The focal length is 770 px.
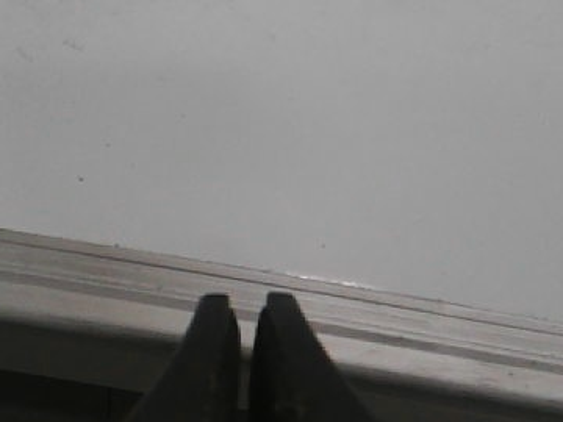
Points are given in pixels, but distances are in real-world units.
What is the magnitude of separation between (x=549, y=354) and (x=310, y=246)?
0.061 meters

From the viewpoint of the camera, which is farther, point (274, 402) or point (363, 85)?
point (363, 85)

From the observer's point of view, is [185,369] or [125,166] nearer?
[185,369]

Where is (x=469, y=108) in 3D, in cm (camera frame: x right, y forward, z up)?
(4.6, 19.0, 2.5)

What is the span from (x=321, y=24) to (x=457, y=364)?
8.8 centimetres

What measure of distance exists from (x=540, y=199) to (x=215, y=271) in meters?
0.080

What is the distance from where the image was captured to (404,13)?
0.625 ft

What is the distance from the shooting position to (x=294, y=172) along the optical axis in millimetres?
190

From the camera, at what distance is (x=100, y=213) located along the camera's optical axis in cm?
19.0

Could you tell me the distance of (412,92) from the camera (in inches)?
7.50

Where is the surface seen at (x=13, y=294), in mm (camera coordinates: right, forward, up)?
(-64, 186, -20)

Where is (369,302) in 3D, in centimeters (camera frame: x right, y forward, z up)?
(2.1, 18.9, -2.2)

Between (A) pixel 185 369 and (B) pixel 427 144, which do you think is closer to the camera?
(A) pixel 185 369

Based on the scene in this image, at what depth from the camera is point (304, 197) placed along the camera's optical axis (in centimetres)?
19.0

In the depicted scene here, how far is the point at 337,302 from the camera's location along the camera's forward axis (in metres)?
0.189

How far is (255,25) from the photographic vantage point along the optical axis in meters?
0.191

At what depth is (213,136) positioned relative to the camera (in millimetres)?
190

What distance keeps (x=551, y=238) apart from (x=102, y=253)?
108 mm

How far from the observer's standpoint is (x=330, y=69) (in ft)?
0.625

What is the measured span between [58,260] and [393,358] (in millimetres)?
83

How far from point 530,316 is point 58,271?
0.372 feet
